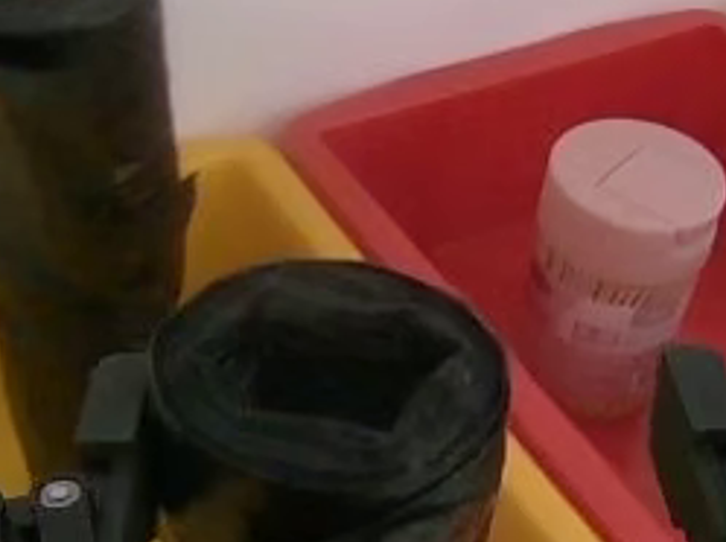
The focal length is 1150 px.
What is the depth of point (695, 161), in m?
0.332
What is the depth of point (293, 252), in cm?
32.4
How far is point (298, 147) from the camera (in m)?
0.347
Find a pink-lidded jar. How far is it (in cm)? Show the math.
Location: (634, 196)
Edge pixels: (538, 249), (691, 287)
Size in pixels = √((691 - 538)² + (287 - 249)²) = 158 px
Physical size ≈ 4.5 cm
Depth = focal length · physical size / size in pixels = 1150 · 4.5 / 158 = 32.8 cm
